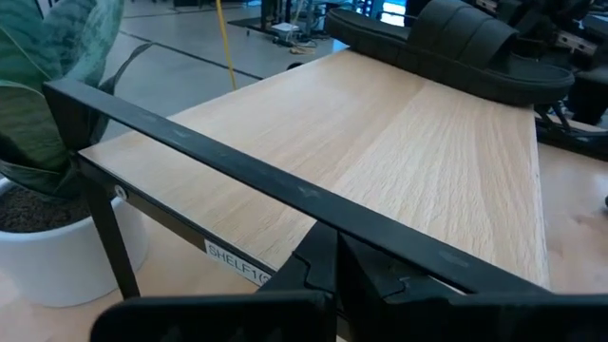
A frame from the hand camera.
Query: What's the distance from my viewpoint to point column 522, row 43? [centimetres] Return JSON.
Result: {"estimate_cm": 37.7}
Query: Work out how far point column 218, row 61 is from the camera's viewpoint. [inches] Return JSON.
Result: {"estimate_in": 129.5}
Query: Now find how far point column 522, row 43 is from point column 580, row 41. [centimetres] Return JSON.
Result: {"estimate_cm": 5.5}
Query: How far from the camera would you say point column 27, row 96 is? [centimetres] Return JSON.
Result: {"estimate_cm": 15.1}
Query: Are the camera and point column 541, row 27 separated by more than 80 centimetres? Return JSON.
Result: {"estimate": false}
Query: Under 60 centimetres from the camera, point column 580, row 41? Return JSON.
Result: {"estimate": true}
